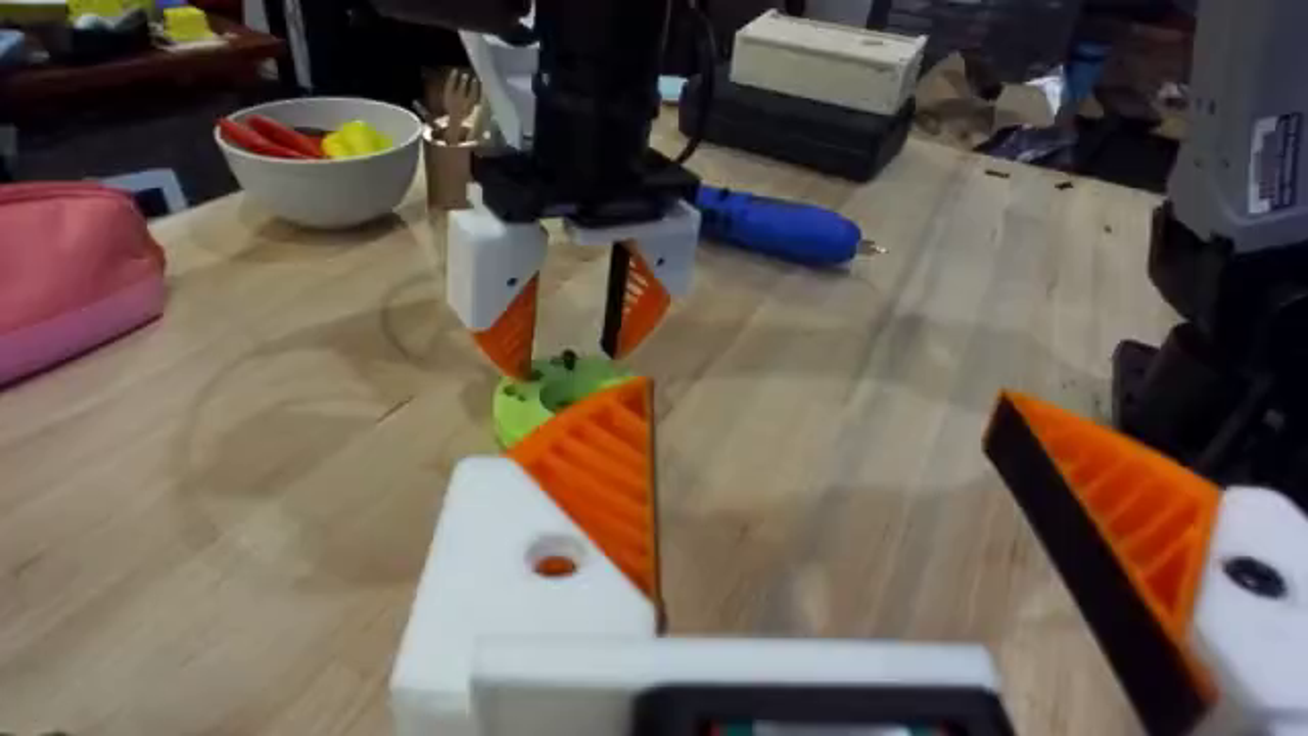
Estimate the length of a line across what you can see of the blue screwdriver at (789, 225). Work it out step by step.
Actual size ≈ 4.6 cm
Endpoints: (781, 258), (795, 203)
Size in pixels = √((795 − 781)² + (258 − 203)²) = 57 px
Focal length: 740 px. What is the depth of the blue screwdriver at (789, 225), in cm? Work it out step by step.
Distance from the camera = focal length × actual size ÷ size in pixels = 740 × 4.6 ÷ 57 = 59.7 cm
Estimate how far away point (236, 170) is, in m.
0.56
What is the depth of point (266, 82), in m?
2.32
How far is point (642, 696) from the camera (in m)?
0.10
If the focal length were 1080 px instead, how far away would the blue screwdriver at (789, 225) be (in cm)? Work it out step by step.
Distance from the camera = focal length × actual size ÷ size in pixels = 1080 × 4.6 ÷ 57 = 87.2 cm
